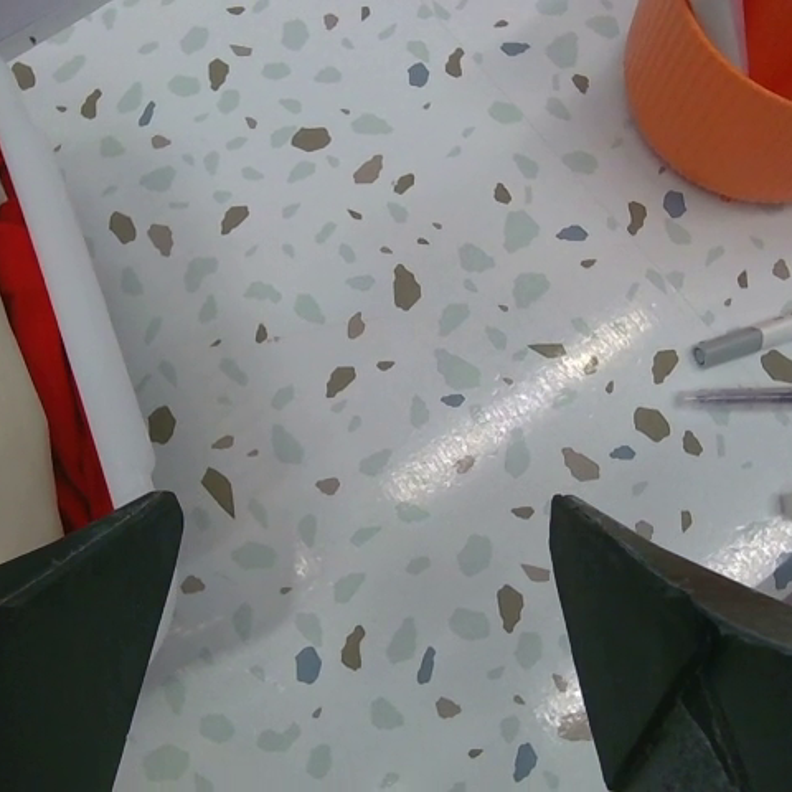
2.5 cm forward along the gripper axis — would that still leave it short of the cloth located at (81, 487)? Return a boolean.
=> true
Which way is the cloth located at (81, 487), left or right of the gripper jaws?
=> left
Ignoring left-right and up-down, how far ahead of the fingers along the gripper's pointing direction is the orange tub located at (748, 144) (cm)? Number only.
=> 19.5
Sideways, where's the orange tub located at (748, 144) compared to the fingertips (cm)?
=> 16.7 to the right
